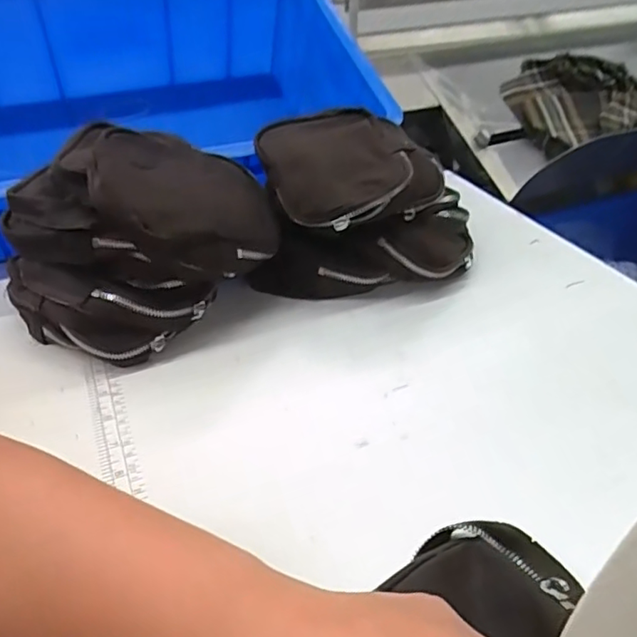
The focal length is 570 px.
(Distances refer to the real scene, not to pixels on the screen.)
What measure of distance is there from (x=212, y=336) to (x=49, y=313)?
0.393ft

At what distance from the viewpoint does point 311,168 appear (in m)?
0.48

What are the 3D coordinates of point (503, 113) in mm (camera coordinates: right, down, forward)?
(325, -360, 1002)

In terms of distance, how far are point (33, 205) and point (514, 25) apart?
1.06m

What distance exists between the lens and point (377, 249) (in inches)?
18.53

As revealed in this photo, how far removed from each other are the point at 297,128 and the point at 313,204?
0.11 metres

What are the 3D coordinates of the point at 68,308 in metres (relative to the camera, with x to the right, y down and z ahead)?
(-0.178, -0.007, 0.404)

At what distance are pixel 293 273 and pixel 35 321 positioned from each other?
0.669 ft

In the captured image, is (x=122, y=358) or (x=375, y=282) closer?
(x=122, y=358)

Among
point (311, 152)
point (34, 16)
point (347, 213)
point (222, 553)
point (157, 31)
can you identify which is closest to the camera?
point (222, 553)

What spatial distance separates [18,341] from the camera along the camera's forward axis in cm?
46.1

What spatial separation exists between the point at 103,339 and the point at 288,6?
2.005 feet

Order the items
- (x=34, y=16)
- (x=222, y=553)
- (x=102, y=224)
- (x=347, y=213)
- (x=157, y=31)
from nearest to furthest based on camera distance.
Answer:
(x=222, y=553), (x=102, y=224), (x=347, y=213), (x=34, y=16), (x=157, y=31)

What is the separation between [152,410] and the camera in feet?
1.27

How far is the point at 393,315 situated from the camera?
47.1 centimetres

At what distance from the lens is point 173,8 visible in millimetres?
773

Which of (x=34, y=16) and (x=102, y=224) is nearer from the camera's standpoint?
(x=102, y=224)

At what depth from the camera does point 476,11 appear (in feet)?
3.79

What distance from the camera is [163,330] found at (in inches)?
16.54

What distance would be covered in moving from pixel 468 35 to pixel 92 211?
96.5 cm

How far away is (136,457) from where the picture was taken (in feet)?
1.16

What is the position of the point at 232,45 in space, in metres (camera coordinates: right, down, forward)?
(-0.126, -0.401, 0.837)

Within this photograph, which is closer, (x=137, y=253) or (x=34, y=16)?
(x=137, y=253)
